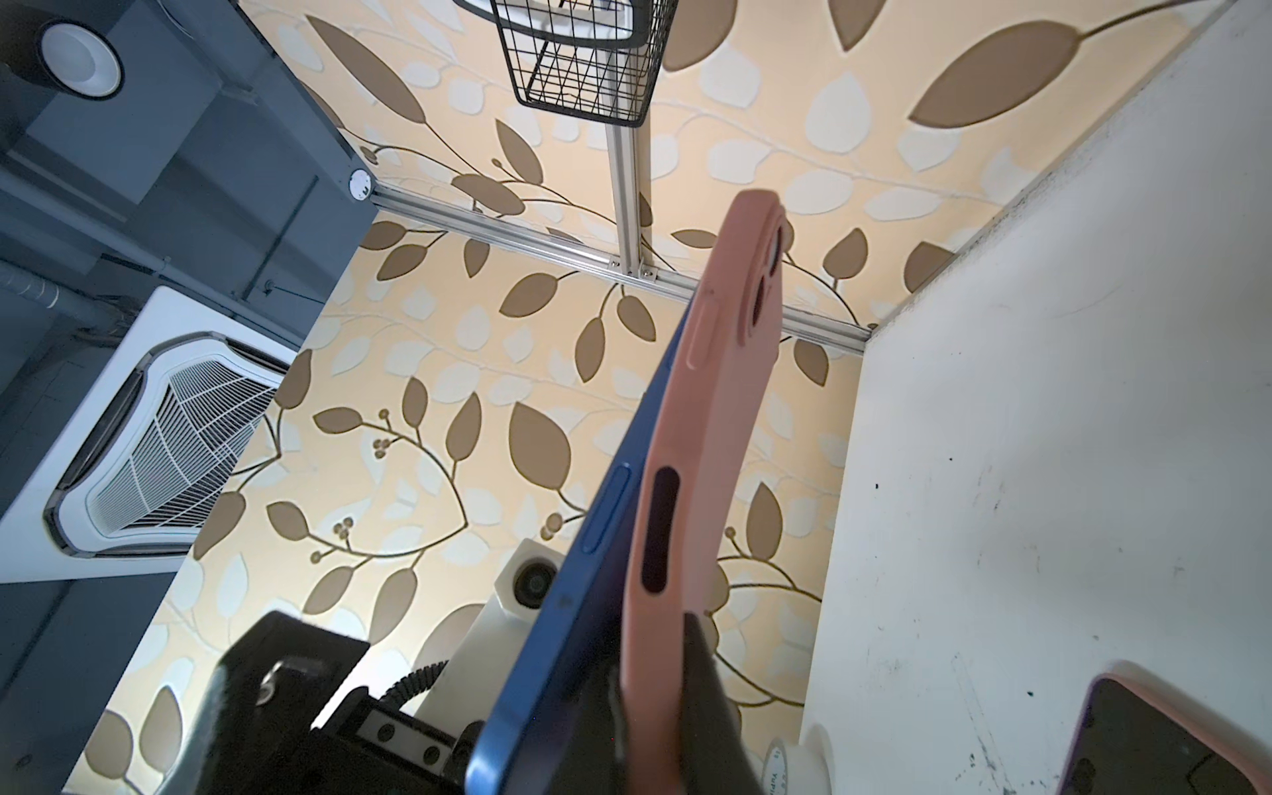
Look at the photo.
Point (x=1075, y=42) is 43mm above the work surface.
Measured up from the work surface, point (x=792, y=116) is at 225mm.
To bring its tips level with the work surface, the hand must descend 239mm.
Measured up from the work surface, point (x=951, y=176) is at 51mm.
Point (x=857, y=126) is 161mm above the work surface.
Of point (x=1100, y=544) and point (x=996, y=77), point (x=1100, y=544) is lower.
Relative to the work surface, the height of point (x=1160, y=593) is 0mm.
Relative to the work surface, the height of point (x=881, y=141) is 132mm.
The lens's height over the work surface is 244mm.
